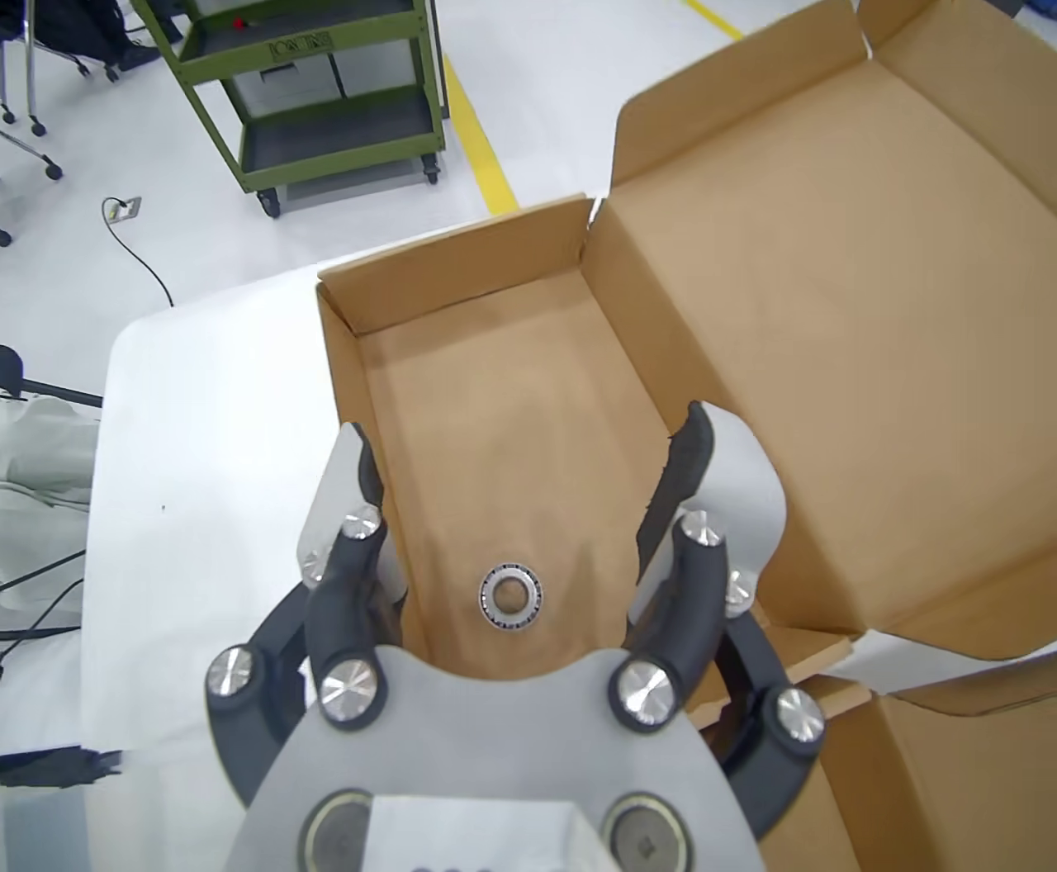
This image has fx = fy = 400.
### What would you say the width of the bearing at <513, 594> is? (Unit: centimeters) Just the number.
3.7

